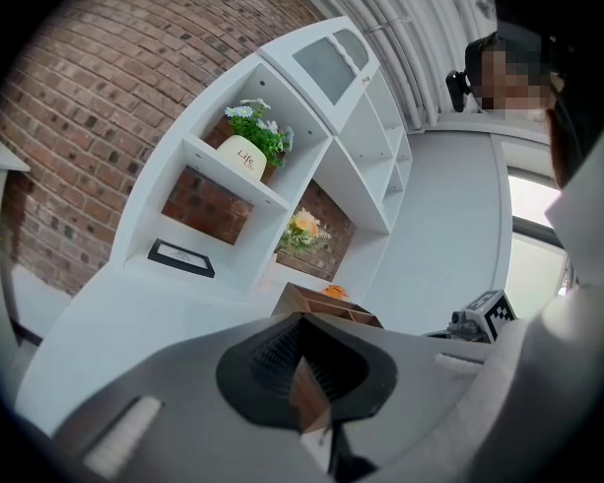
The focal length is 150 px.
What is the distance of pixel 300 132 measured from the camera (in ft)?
1.257

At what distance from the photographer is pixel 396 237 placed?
1.043 m

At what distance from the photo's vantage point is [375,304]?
3.153ft

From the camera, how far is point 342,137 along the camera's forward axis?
0.688 m

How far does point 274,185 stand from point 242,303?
0.350 m

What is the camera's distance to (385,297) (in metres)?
0.936

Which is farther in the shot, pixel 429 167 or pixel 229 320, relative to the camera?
pixel 429 167

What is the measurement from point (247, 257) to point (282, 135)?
1.075 feet

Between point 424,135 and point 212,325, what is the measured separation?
2182 millimetres

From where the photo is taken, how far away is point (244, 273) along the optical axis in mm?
363

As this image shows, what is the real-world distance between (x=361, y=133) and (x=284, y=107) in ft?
1.609

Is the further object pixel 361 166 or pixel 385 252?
pixel 385 252

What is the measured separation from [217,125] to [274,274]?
0.646m

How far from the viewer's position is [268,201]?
13.96 inches

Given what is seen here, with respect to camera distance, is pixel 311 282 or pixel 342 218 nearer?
pixel 311 282

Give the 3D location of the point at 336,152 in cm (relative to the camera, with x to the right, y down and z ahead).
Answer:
(11.1, -28.8, 43.0)

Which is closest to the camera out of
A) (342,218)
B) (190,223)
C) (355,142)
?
(190,223)

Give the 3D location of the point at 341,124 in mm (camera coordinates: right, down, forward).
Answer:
(113, -335, 354)

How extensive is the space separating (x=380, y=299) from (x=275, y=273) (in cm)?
79.4

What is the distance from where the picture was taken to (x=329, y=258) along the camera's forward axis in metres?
1.029

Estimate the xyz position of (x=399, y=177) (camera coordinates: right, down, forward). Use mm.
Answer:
(585, -382, 757)

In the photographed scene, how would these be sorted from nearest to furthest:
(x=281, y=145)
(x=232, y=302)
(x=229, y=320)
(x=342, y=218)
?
1. (x=229, y=320)
2. (x=232, y=302)
3. (x=281, y=145)
4. (x=342, y=218)

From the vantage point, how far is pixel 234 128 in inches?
10.68
